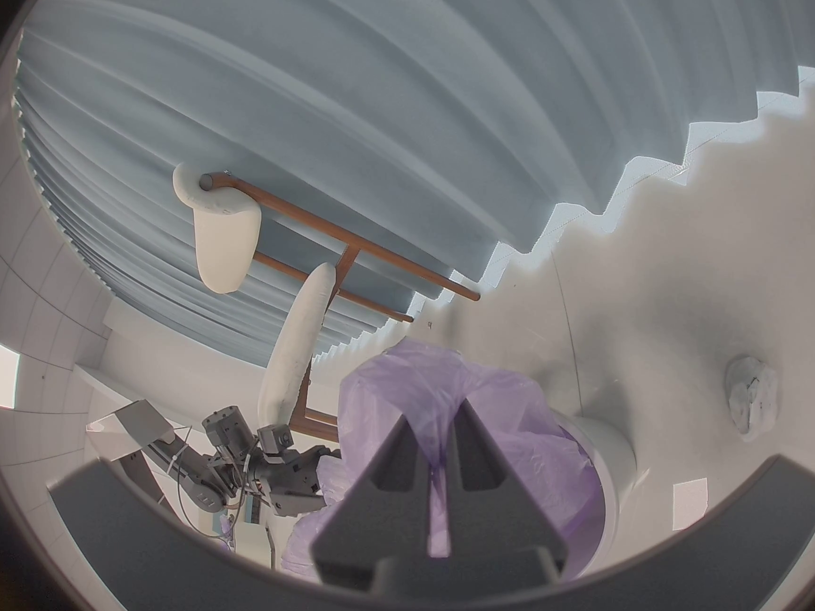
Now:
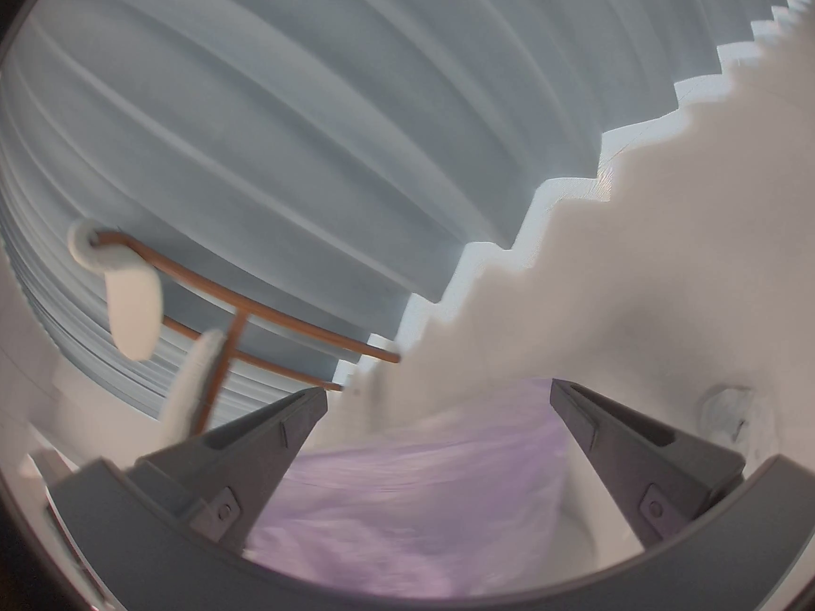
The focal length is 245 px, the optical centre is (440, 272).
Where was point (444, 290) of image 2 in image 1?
[534, 242]
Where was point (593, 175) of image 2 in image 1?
[679, 161]
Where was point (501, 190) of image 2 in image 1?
[600, 162]
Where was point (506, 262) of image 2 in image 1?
[590, 225]
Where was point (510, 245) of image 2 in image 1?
[601, 212]
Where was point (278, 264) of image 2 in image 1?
[387, 206]
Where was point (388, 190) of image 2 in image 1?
[500, 148]
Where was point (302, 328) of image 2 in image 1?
[403, 265]
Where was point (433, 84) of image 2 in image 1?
[560, 62]
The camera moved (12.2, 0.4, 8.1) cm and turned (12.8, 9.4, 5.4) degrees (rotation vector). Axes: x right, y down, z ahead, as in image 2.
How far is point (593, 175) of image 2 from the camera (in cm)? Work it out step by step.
Match in image 1: (679, 161)
Lens distortion: too large to triangulate
Depth: about 40.1 cm
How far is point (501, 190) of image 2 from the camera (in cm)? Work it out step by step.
Match in image 1: (600, 162)
Lens distortion: too large to triangulate
Depth: about 43.7 cm
